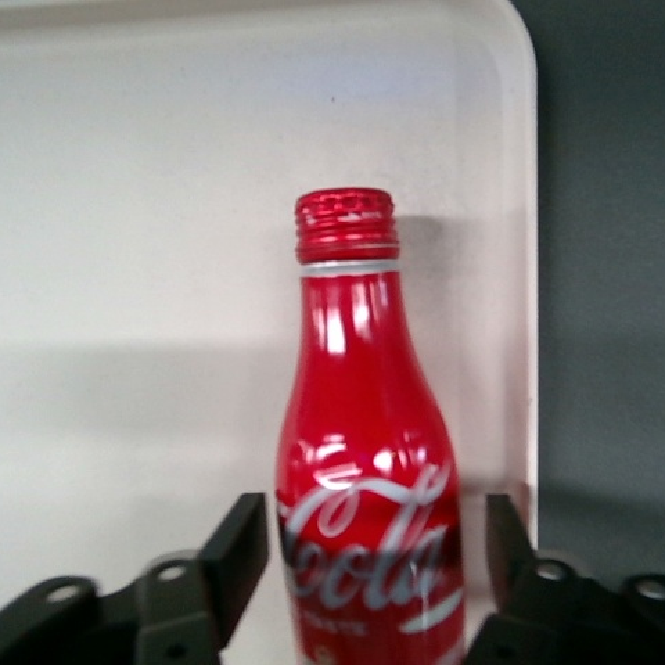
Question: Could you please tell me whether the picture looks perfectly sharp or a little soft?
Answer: A little soft and grainy

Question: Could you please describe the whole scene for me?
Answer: A red Coca-Cola bottle with a red cap is on an off-white tray with rounded corners. The tray is on a dark grey surface, which shows along the right side. Two black gripper fingers reach in from the bottom of the view, one on each side of the bottle.

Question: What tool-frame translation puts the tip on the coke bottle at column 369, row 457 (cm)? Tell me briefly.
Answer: 0.1 cm right, 2.4 cm up and 1.7 cm back.

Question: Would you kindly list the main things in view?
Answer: A bottle, a tray, black gripper fingers and a dark grey surface

